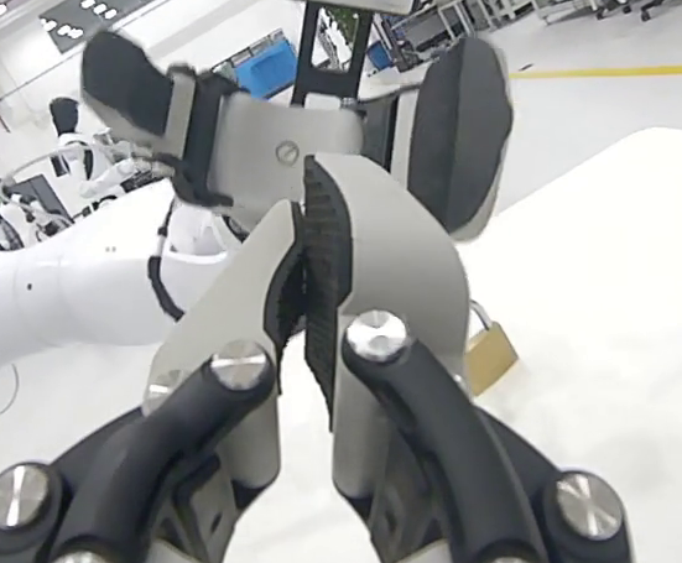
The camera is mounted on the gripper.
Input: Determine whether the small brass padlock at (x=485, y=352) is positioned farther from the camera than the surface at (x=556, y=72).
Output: No
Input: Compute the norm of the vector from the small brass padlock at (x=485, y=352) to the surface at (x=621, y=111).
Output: 290 cm
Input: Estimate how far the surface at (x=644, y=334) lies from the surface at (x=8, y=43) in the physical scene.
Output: 800 cm
